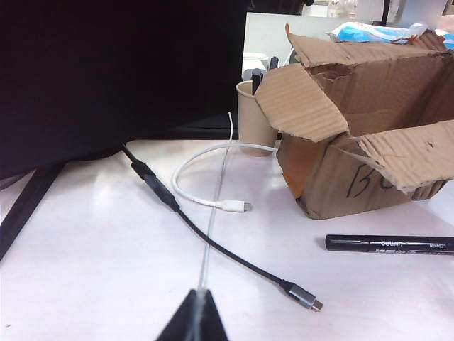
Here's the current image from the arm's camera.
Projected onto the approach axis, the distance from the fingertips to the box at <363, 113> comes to 312mm.
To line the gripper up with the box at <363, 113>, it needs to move 164mm right.
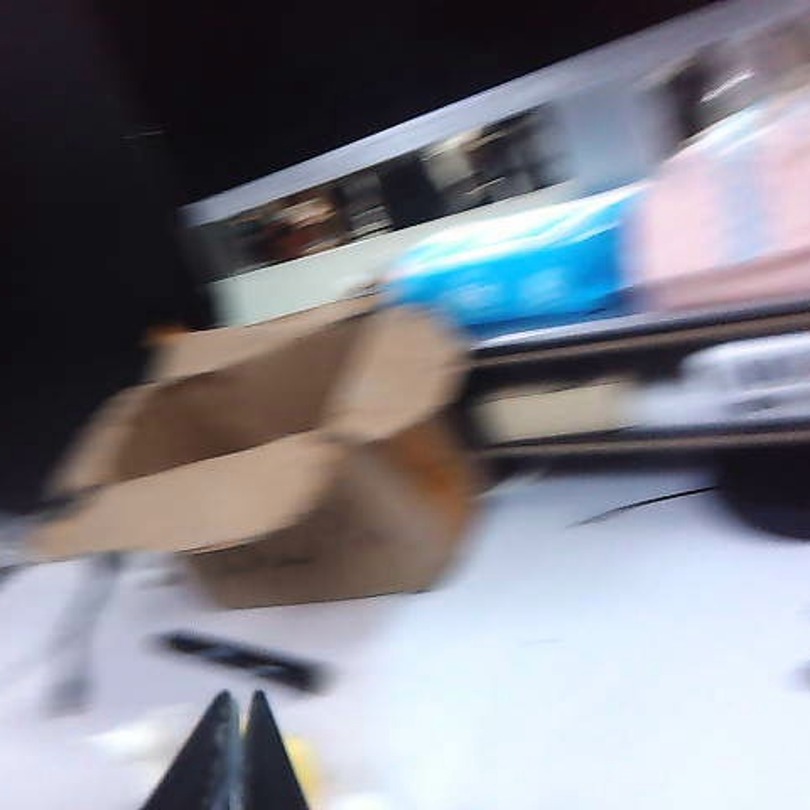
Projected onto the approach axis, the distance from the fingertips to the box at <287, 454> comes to 261mm.
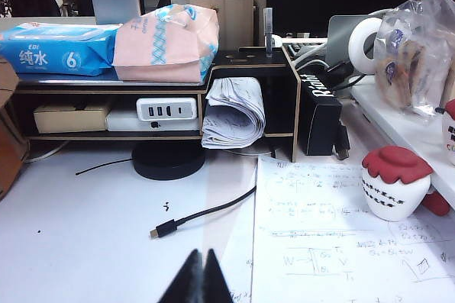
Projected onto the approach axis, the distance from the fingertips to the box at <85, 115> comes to 335mm.
